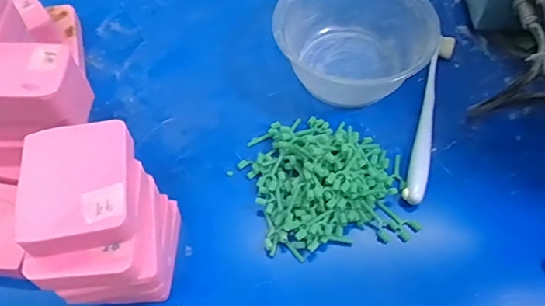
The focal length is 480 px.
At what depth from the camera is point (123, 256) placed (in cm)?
25.9

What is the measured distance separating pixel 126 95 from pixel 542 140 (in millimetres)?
363

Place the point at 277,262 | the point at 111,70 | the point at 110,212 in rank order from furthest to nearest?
the point at 111,70 → the point at 277,262 → the point at 110,212

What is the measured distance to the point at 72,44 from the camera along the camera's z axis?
440mm

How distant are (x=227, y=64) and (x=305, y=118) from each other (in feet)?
0.323

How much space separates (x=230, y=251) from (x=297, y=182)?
0.233 ft

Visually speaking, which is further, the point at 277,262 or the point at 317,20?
the point at 317,20

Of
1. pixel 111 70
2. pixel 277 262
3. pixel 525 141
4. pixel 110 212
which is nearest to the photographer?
pixel 110 212

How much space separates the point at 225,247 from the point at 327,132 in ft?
0.427

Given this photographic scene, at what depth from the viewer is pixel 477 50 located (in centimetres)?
46.4

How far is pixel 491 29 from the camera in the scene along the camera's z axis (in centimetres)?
45.3

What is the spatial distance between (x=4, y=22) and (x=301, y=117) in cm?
24.0

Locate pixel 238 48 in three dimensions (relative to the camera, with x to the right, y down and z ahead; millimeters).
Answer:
(-33, -103, 475)

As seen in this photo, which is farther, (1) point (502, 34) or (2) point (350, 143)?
(1) point (502, 34)

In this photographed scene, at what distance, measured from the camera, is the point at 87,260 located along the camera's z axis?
0.257m

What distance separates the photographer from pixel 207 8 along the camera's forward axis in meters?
0.506

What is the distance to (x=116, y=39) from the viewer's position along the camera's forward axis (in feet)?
1.554

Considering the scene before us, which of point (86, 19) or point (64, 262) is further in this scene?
point (86, 19)

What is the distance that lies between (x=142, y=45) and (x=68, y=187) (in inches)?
9.73

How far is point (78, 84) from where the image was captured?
331mm

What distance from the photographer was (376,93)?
0.410 m

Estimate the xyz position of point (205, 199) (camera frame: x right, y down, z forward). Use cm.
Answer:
(-5.3, 3.6, 38.0)

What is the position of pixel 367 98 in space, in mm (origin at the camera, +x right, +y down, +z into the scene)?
(82, -47, 416)
